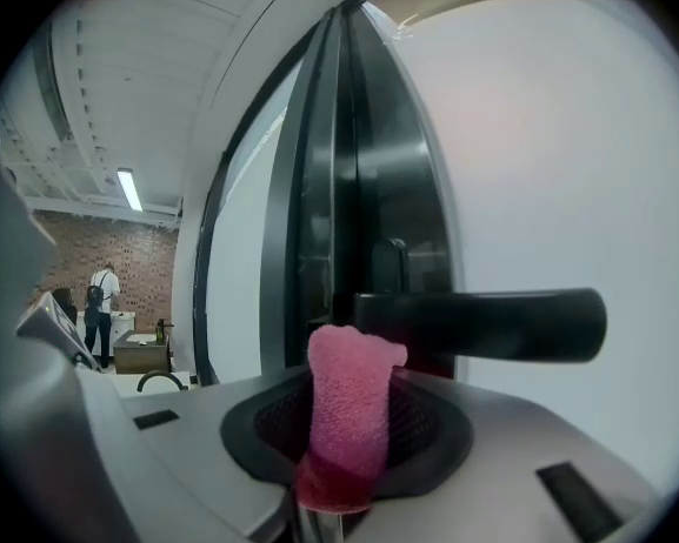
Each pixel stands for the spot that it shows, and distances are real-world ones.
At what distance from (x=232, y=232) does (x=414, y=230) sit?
88.5 cm

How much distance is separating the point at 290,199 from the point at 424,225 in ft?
0.40

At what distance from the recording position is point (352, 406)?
7.8cm

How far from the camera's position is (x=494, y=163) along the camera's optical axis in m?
0.09

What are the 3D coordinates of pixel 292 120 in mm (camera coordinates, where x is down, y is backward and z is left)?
(-202, -194, 65)

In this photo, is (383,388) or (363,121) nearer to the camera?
(383,388)

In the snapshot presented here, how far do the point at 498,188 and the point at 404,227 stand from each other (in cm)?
7.5

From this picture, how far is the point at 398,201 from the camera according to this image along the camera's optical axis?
0.443 ft

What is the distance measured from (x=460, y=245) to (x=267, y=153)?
73.8cm

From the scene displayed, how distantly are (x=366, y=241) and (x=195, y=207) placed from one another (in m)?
2.74

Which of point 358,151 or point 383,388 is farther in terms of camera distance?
point 358,151

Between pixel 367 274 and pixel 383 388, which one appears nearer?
pixel 383 388

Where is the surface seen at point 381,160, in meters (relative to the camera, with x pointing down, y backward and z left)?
(-0.105, -0.149, -0.039)

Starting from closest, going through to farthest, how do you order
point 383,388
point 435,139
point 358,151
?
point 383,388, point 435,139, point 358,151

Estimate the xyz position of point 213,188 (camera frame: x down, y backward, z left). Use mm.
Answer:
(-763, -1368, 1158)

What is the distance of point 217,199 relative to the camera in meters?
1.37

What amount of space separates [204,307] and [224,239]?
754 mm

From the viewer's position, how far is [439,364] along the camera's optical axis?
4.24 inches

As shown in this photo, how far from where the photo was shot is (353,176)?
0.16m

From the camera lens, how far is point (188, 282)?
71.22 inches

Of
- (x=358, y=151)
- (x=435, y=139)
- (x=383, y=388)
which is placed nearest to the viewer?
(x=383, y=388)

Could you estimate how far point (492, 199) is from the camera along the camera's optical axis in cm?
9.3

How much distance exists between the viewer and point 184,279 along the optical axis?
5.843 ft
